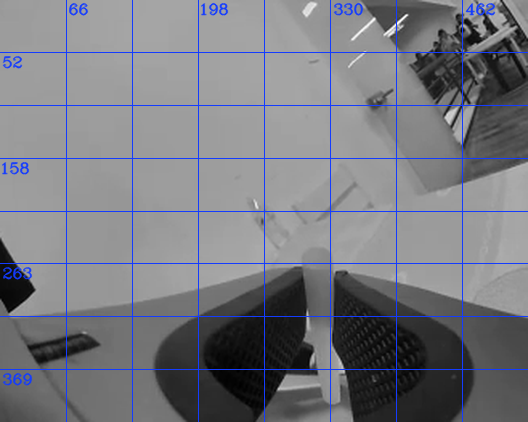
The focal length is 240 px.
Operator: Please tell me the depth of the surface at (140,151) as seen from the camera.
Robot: 784 mm
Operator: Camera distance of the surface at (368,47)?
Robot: 1199 mm
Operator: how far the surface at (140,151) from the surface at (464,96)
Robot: 3707 mm
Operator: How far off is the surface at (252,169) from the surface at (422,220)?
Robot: 643 mm
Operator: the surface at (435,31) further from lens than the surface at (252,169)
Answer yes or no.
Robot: yes
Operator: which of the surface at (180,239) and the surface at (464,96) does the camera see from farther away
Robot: the surface at (464,96)
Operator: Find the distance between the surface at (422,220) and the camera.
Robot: 399 mm
